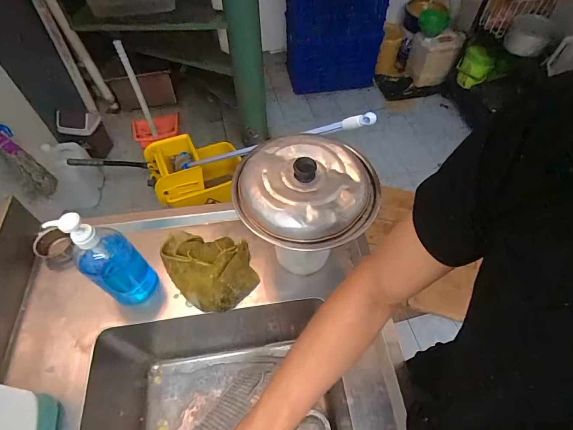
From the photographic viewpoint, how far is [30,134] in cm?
173.3

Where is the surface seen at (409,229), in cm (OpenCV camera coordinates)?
(13.7, 1.7, 37.6)

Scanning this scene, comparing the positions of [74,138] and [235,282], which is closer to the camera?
[235,282]

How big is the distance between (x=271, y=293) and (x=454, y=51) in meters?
2.421

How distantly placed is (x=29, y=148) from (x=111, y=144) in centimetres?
39.7

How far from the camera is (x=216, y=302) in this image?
0.659 meters

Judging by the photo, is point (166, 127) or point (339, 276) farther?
point (166, 127)

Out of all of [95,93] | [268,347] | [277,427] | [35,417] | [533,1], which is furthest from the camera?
[95,93]

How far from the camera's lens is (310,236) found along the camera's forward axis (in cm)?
52.4

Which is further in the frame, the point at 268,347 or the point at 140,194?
the point at 140,194

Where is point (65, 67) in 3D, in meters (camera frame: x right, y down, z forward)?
(-1.264, -0.846, 2.001)

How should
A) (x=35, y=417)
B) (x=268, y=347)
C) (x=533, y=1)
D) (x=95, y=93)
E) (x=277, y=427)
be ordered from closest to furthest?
(x=277, y=427)
(x=35, y=417)
(x=268, y=347)
(x=533, y=1)
(x=95, y=93)

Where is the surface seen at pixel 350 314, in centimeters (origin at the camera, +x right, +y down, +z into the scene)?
(7.6, 11.7, 39.6)

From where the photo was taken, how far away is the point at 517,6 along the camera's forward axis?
1.822 meters

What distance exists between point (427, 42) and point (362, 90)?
532 millimetres

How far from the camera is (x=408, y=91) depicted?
8.304 ft

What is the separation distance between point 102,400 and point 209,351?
0.284 meters

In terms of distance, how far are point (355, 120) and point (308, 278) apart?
14.21 inches

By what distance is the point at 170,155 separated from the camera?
5.192 feet

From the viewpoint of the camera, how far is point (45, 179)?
1433mm

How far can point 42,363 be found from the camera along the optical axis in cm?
65.6

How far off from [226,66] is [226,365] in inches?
67.51

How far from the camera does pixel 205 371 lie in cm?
90.6
